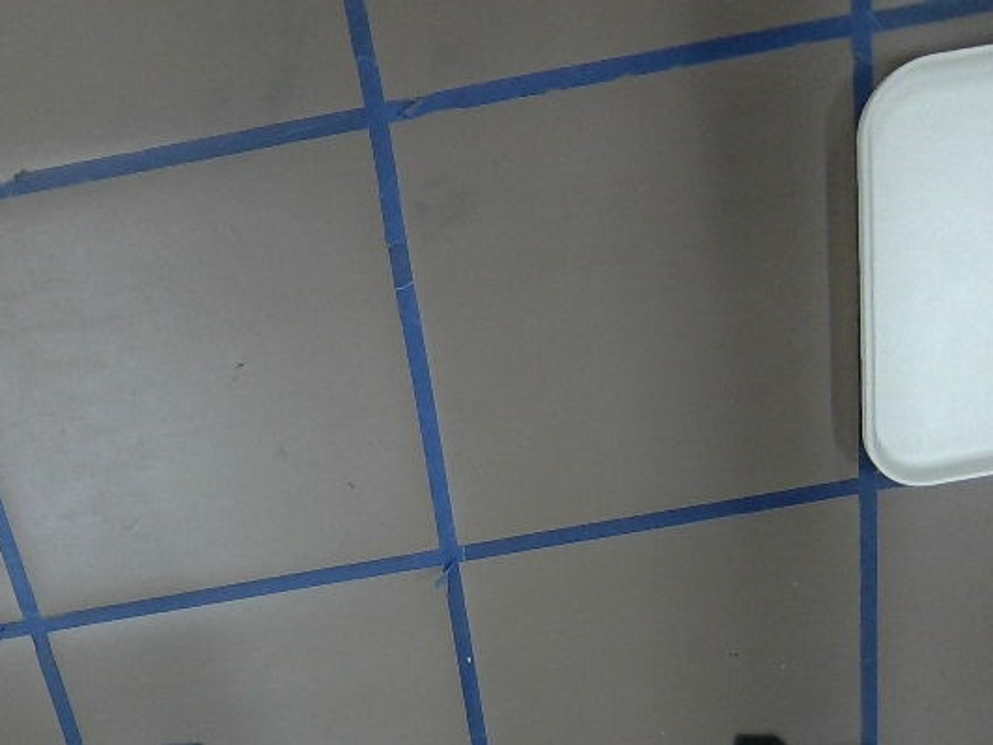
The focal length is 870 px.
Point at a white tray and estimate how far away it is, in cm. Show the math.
Position in the image: (924, 154)
Edges: (925, 56), (925, 484)
Span in the image = 484 - 56 = 428 px
Actual span ≈ 22.2 cm
Depth = focal length * actual span / span in the image = 870 * 22.2 / 428 = 45.1 cm
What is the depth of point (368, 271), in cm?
44.8
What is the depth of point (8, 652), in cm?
51.3
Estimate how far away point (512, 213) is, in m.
0.440
